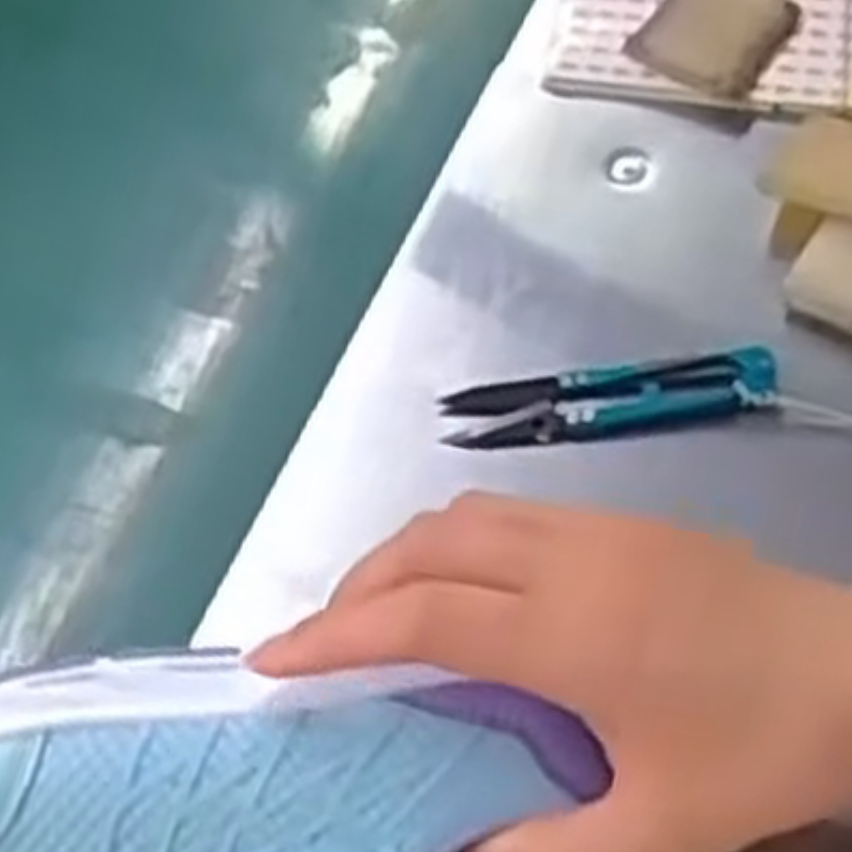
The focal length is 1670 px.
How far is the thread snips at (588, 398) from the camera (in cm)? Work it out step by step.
Edge pixels: (440, 415), (777, 369)
Actual size: about 11.1 cm
Size in pixels = sqrt((777 - 440)^2 + (415 - 369)^2) = 340 px
Distance from the camera = focal length * actual size / size in pixels = 1670 * 11.1 / 340 = 54.5 cm
